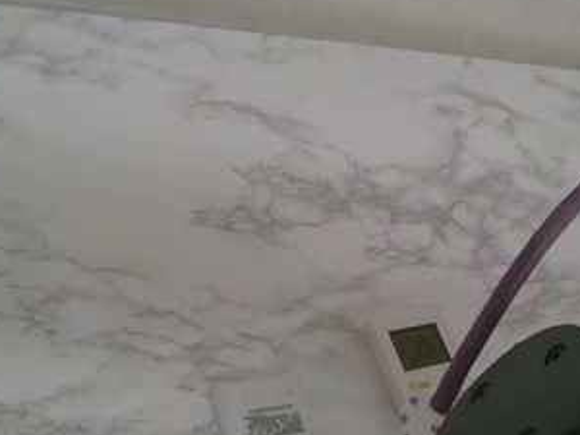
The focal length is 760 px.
pixel (x=39, y=343) or pixel (x=368, y=165) farther away	pixel (x=368, y=165)
shallower of pixel (x=463, y=434) and pixel (x=33, y=265)	pixel (x=463, y=434)
point-to-point distance pixel (x=33, y=265)–pixel (x=463, y=434) (cm)	28.4
greater camera distance (pixel (x=544, y=182), pixel (x=163, y=145))	pixel (x=544, y=182)
pixel (x=399, y=49) camera depth (cm)	64.9
